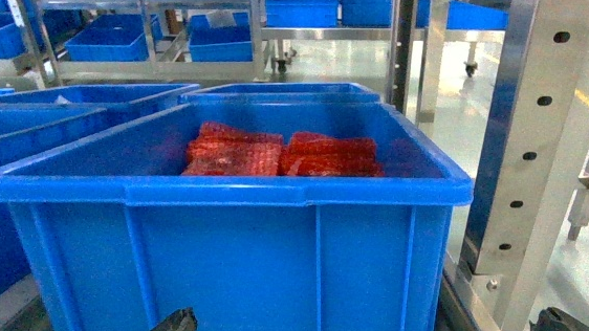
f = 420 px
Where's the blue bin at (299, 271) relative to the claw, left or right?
That's left.

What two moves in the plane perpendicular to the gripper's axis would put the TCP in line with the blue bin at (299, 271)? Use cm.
Move the gripper 3.0 cm left and 11.5 cm down.

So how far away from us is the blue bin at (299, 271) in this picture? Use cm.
Maybe 31.0 cm.

